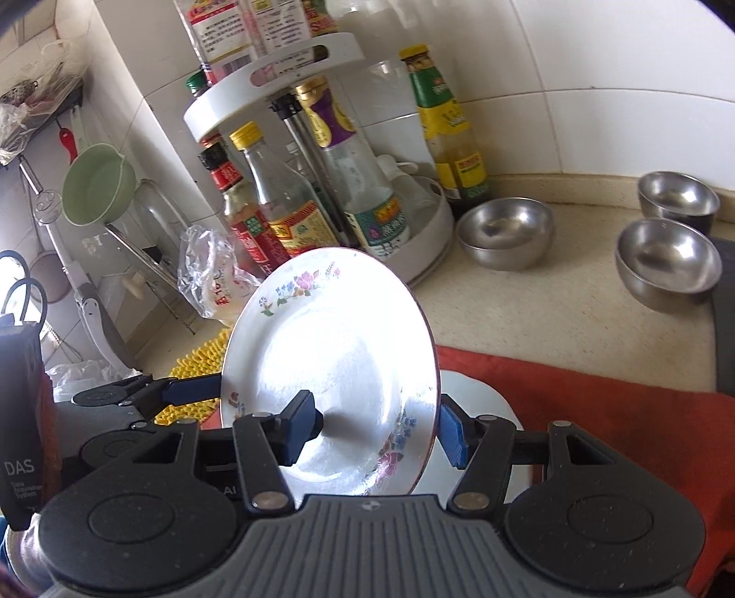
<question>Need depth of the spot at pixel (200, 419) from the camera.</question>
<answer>39.1 centimeters</answer>
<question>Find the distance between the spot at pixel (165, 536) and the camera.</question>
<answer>4.1 centimeters</answer>
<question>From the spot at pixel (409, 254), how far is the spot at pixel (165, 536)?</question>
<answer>38.2 centimeters</answer>
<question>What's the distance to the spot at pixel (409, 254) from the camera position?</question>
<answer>39.7 centimeters</answer>
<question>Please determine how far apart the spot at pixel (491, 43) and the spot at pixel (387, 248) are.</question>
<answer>31.8 centimeters</answer>
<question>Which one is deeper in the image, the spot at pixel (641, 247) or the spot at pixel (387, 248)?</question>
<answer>The spot at pixel (387, 248)</answer>
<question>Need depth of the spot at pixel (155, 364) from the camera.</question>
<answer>60.0 centimeters</answer>
